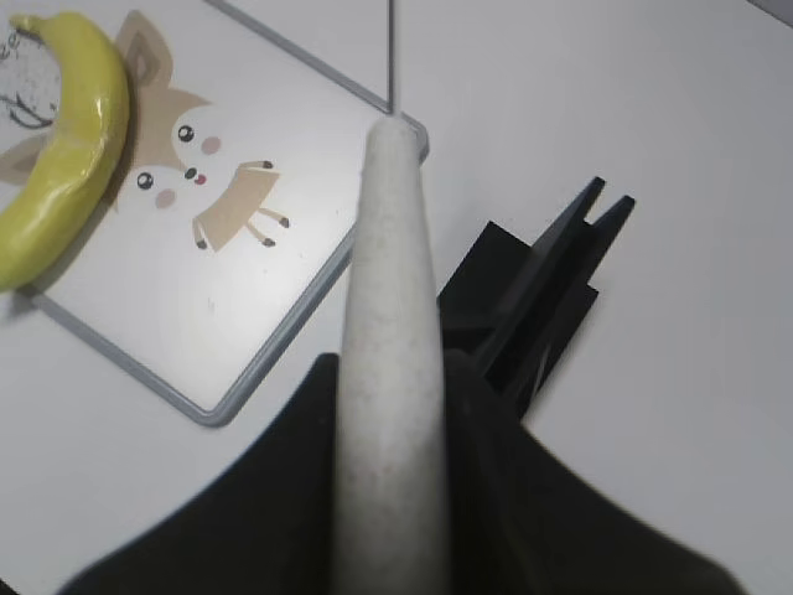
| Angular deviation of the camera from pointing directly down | 11° |
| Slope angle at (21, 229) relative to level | 3° |
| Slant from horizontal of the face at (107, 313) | 1° |
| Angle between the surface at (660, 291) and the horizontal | 0° |
